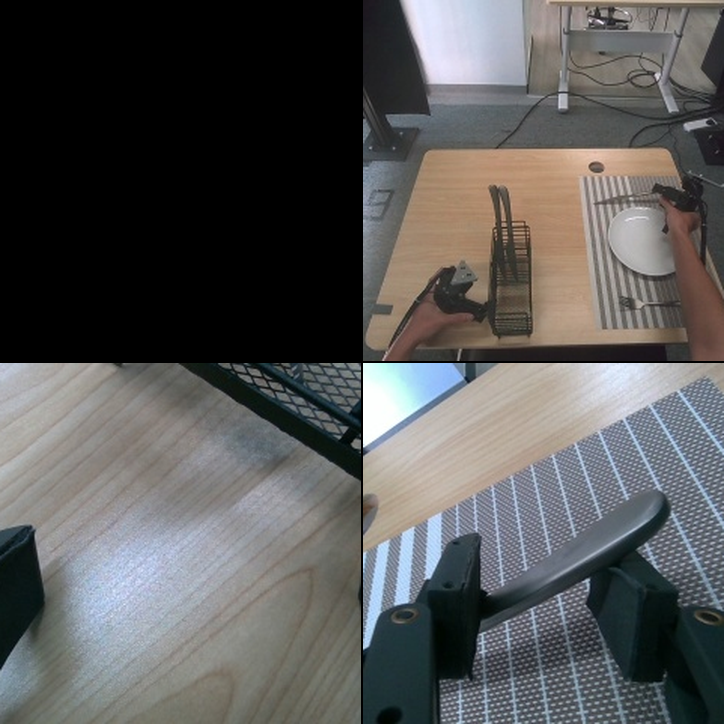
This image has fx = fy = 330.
How long would a straight line from the point at x=486, y=444 to the point at x=404, y=386 be in cm?

160.6 centimeters

Need the closer of the point at x=696, y=446 and the point at x=466, y=499 to the camera.

the point at x=696, y=446

In this picture, how far from the camera is the point at x=712, y=383 in cm?

14.5 centimeters

